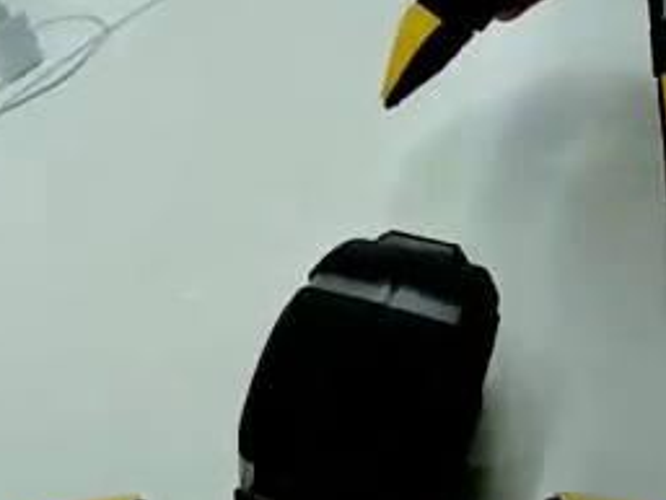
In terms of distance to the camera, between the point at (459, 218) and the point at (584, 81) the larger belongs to the point at (584, 81).
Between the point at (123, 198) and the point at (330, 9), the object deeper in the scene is the point at (330, 9).
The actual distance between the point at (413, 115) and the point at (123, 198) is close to 168 mm.
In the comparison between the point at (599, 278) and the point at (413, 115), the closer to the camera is the point at (599, 278).
